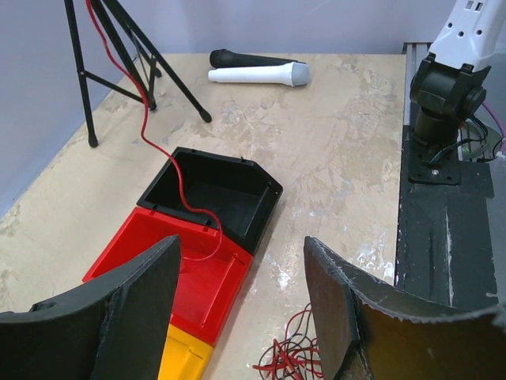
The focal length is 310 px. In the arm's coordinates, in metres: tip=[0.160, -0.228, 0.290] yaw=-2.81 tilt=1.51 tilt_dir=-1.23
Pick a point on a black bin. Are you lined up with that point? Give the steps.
Black bin: pixel (231, 186)
Spot straight below the gripper: (294, 354)
Gap right in the image: about -0.085 m
Gap up in the image: about 0.257 m
Image right, in the arm's axes = (cos(yaw), sin(yaw)) = (cos(-2.81), sin(-2.81)) = (-0.946, -0.326)
Image up, in the arm's axes = (-sin(yaw), cos(yaw)) = (0.326, -0.946)
Move = gap right * image right + gap up * image up = -0.085 * (-0.946, -0.326) + 0.257 * (0.326, -0.946) = (0.164, -0.215) m
Target = tip + move = (0.160, -0.228) + (0.164, -0.215) = (0.324, -0.443) m
Length of the move = sqrt(0.164^2 + (-0.215)^2) = 0.270 m
Lined up (within 0.02 m)? 0.270 >= 0.02, so no
